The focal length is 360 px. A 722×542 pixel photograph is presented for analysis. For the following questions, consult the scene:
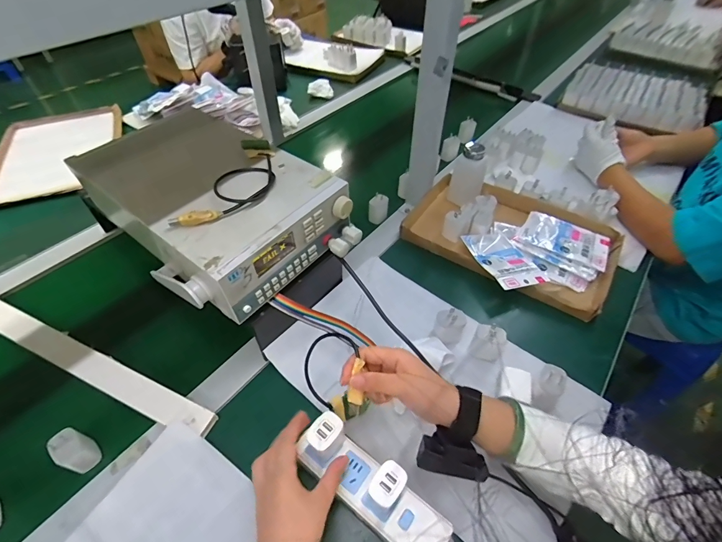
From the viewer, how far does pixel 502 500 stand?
1.508ft

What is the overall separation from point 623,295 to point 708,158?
1.329ft

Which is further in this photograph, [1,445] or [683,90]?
[683,90]

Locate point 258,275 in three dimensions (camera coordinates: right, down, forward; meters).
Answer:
(-0.123, 0.006, 0.431)

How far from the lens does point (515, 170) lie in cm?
84.2

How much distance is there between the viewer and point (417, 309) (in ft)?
1.963

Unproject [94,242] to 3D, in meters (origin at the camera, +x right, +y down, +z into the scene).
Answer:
(-0.523, -0.057, 0.706)

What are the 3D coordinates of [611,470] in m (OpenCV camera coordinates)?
(0.251, 0.200, 0.360)

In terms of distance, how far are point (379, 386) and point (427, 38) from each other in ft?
1.646

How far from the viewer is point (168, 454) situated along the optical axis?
1.420 feet

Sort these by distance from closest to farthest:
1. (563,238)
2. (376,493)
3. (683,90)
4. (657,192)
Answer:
(376,493) < (563,238) < (657,192) < (683,90)

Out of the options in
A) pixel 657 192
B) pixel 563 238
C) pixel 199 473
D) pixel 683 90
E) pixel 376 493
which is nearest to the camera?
pixel 376 493

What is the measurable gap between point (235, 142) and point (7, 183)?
693 millimetres

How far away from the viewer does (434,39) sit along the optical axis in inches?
20.87

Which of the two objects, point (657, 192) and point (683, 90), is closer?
point (657, 192)

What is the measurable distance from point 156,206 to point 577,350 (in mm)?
659

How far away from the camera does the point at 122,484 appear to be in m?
0.411

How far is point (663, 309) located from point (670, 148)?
1.167 ft

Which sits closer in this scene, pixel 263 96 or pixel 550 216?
pixel 550 216

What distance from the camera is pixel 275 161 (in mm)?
502

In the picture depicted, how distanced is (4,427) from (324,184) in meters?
0.598

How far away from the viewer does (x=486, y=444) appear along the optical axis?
15.37 inches

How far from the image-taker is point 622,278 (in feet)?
2.034
